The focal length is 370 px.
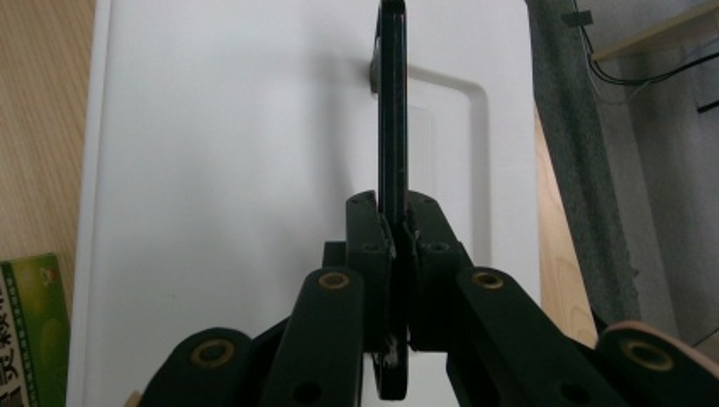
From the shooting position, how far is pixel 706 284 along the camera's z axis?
1384 millimetres

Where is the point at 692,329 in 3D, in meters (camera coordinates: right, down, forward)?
(1.224, 0.465, 1.343)

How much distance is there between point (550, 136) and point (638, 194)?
17.14 inches

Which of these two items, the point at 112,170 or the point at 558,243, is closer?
the point at 112,170

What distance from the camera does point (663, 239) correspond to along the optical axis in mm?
1304

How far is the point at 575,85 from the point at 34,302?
139.6cm

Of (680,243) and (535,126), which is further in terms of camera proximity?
(680,243)

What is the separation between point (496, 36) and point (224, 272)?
249 mm

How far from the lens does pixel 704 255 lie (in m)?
1.385

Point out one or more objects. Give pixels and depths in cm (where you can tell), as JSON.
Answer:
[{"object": "thin black handle", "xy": [392, 100]}, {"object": "white lid", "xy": [212, 170], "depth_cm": 18.0}]

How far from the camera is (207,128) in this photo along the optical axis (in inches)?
7.12

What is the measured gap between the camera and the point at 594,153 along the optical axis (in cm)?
119.8

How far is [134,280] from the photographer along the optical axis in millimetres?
164

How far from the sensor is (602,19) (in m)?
1.247

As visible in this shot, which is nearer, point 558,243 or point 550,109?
point 558,243

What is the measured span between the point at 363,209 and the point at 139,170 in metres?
0.122

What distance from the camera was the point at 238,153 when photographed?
0.610ft

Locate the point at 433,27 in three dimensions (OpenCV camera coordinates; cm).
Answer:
(5.1, -12.0, 25.2)
